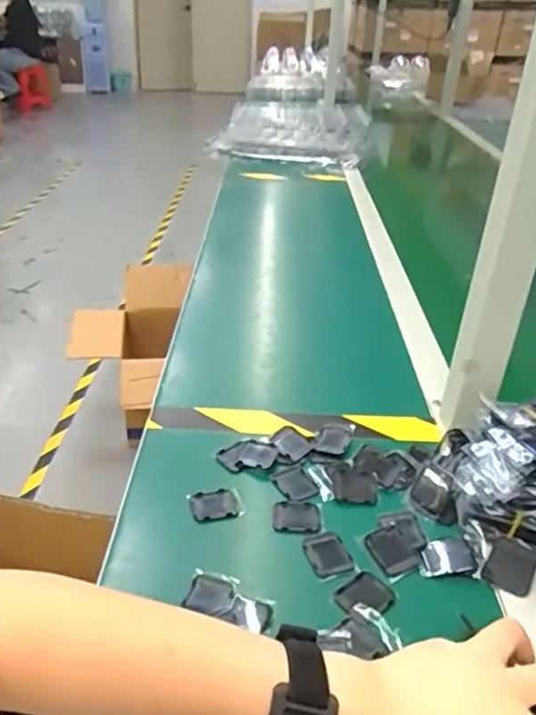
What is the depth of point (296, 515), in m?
0.524
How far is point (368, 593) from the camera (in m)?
0.450
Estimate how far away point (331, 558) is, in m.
0.486
